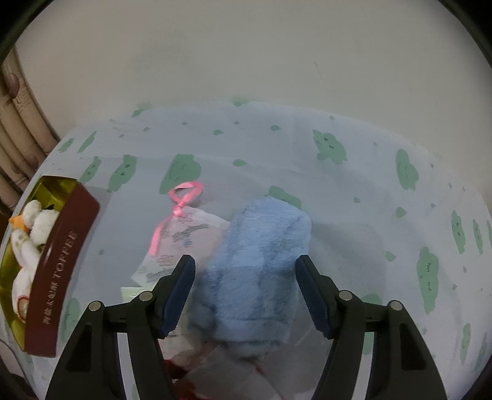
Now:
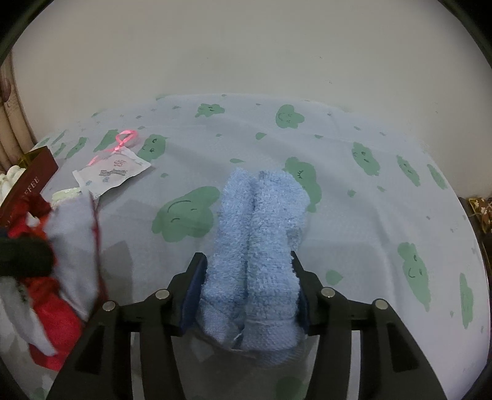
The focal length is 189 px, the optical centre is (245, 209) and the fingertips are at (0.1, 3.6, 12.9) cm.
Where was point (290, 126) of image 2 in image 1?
[410, 187]
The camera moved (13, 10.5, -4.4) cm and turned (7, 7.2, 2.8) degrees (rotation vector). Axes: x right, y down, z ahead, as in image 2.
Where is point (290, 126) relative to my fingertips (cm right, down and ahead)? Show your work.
Match in image 1: (410, 187)
Lens distortion: too large to triangulate
Estimated depth: about 23.6 cm
Right of the camera: about 6.1 cm
Down from the camera: about -11.4 cm
From the fingertips = (right, down, depth) - fingertips = (6.1, -11.4, 23.6) - (0.1, 3.6, 12.9) = (6.0, -15.0, 10.7) cm
If I closed now, would that point be between the fingertips? no
